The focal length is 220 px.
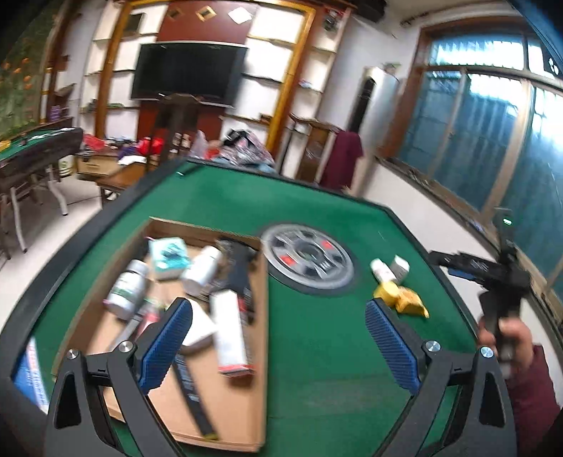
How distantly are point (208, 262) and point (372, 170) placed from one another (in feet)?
7.26

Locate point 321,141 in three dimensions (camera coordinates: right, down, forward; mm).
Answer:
(264, -579, 1352)

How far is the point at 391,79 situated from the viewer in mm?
1514

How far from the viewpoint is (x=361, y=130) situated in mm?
1813

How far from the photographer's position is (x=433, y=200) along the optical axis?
130.5cm

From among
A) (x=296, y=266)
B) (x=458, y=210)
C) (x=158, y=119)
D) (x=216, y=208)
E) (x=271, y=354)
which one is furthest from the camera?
(x=458, y=210)

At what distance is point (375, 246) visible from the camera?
0.55 metres

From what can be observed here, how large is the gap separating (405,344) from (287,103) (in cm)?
230.9

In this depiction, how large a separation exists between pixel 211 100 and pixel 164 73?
0.66m

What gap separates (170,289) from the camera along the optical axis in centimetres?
26.3

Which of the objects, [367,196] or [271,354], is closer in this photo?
[271,354]

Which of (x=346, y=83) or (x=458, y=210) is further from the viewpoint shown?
(x=346, y=83)

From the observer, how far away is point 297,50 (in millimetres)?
1668

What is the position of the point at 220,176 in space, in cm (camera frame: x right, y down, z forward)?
(-19.4, -16.6, 66.5)

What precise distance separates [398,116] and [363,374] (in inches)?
90.01

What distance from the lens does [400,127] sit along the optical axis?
182.0cm

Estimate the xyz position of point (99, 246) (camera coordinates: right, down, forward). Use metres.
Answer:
(-0.311, 0.026, 0.279)

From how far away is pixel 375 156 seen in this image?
6.771ft

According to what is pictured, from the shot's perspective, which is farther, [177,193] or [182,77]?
[182,77]

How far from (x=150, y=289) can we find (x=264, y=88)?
2296 mm

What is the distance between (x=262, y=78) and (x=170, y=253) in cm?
223.4

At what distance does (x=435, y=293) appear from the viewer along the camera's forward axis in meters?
0.44

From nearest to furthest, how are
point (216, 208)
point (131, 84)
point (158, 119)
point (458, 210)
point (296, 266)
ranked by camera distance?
1. point (296, 266)
2. point (216, 208)
3. point (158, 119)
4. point (458, 210)
5. point (131, 84)
